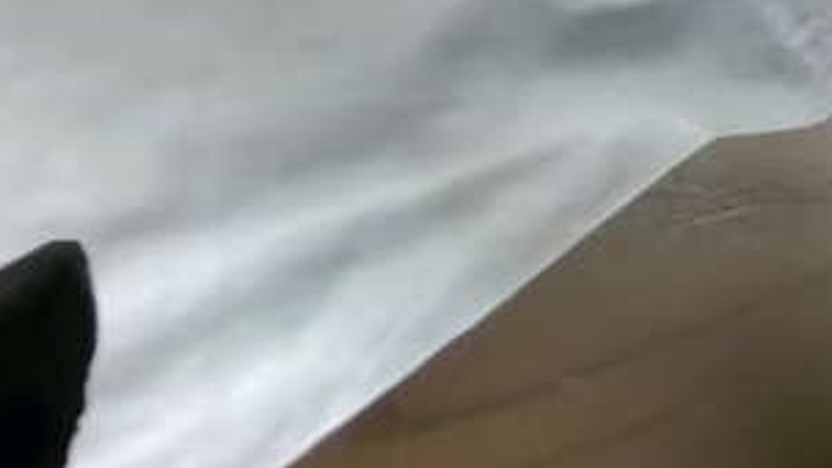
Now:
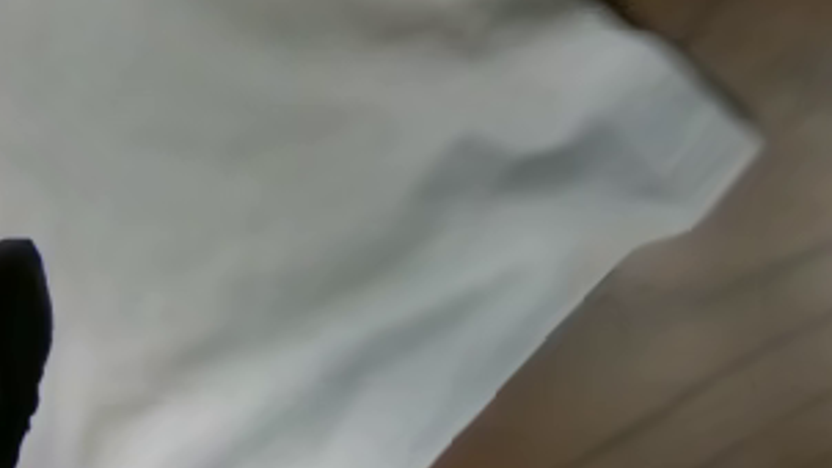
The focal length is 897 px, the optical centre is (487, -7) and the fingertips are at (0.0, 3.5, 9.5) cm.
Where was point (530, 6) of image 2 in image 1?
out of view
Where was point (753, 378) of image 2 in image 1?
out of view
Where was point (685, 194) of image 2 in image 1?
[812, 75]
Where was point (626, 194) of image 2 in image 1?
[722, 70]
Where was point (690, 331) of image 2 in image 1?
[770, 237]
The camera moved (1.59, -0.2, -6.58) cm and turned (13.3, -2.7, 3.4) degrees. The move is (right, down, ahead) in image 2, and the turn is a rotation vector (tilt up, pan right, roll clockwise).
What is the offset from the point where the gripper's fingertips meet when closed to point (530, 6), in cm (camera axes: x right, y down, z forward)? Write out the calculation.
Match in image 1: out of view, so can't triangulate
Estimated depth ≈ 19.9 cm
Right of the camera = (x - centre x) · depth / focal length = (530 - 487) · 19.9 / 897 = 1.0 cm
Down from the camera = (y - centre y) · depth / focal length = (6 - (-7)) · 19.9 / 897 = 0.3 cm
Offset = (right, down, depth) - fingertips = (1.0, 0.3, 19.9) - (0.0, 3.5, 9.5) = (1.0, -3.2, 10.4) cm
If I closed now, would that point be between the fingertips? no
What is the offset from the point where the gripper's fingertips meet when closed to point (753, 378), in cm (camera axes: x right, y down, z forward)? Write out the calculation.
Match in image 1: out of view, so can't triangulate
Estimated depth ≈ 22.0 cm
Right of the camera = (x - centre x) · depth / focal length = (753 - 487) · 22.0 / 897 = 6.5 cm
Down from the camera = (y - centre y) · depth / focal length = (378 - (-7)) · 22.0 / 897 = 9.4 cm
Offset = (right, down, depth) - fingertips = (6.5, 9.4, 22.0) - (0.0, 3.5, 9.5) = (6.5, 5.9, 12.5) cm
If I closed now, would that point be between the fingertips? no
